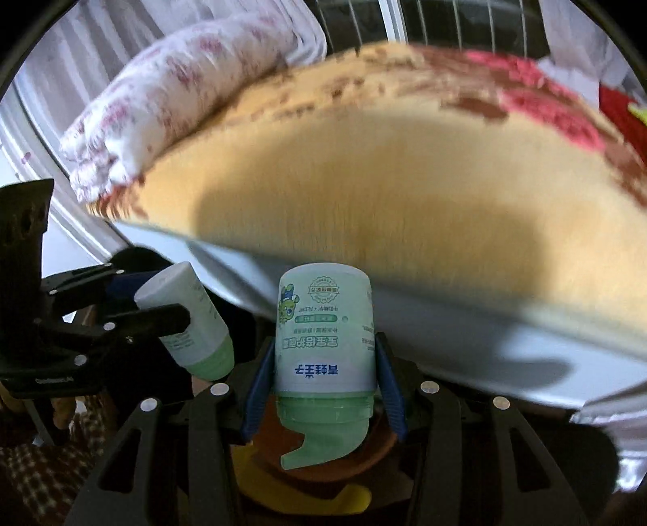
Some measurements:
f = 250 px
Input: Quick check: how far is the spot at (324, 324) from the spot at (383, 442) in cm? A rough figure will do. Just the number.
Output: 30
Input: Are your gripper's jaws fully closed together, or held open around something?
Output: Held open around a bottle
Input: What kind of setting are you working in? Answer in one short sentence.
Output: You are beside a bed with floral bedding.
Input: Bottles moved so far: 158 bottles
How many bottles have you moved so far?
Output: 158 bottles
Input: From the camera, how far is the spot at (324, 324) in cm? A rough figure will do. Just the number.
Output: 10
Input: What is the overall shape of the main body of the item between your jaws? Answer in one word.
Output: Cylindrical
